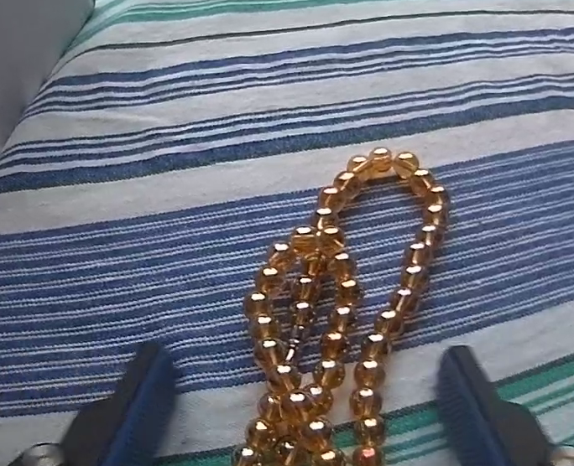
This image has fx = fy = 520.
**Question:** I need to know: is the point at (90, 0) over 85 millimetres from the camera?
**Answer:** Yep.

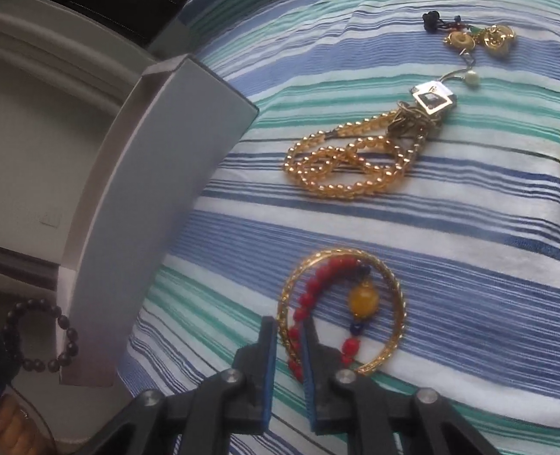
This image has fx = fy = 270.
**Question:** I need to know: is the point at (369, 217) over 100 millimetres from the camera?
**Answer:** Yep.

